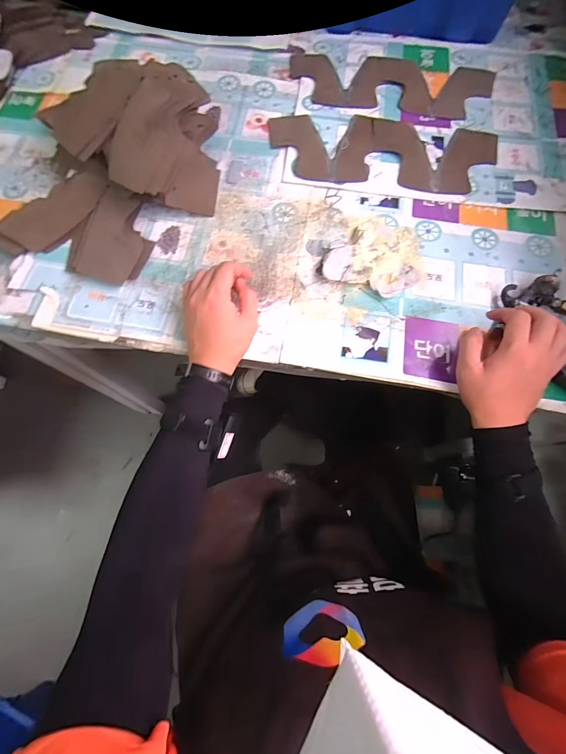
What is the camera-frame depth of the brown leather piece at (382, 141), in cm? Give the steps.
Opposite edges: (269, 141), (495, 164)
Physical span parallel to the image plane ≈ 36.8 cm
Span in pixels = sqrt((495 - 269)^2 + (164 - 141)^2) = 227 px
Focal length ≈ 340 px
Distance from the camera = focal length * physical span / span in pixels = 340 * 36.8 / 227 = 55.1 cm
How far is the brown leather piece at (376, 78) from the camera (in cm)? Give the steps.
Opposite edges: (289, 74), (490, 97)
Physical span parallel to the image plane ≈ 35.3 cm
Span in pixels = sqrt((490 - 289)^2 + (97 - 74)^2) = 202 px
Distance from the camera = focal length * physical span / span in pixels = 340 * 35.3 / 202 = 59.4 cm
